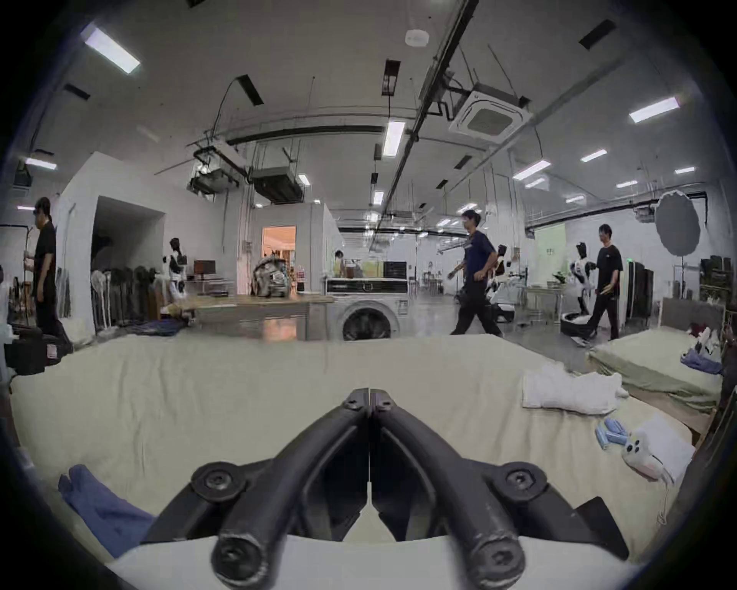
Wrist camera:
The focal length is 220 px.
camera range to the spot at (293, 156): 6.4 m.
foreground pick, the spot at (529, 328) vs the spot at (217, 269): The spot at (529, 328).
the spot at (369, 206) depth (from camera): 8.2 m.
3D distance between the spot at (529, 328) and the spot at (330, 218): 6.7 m.
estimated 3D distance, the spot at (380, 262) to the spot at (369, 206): 2.4 m.
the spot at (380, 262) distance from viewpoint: 7.9 m.
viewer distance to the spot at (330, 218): 7.2 m.
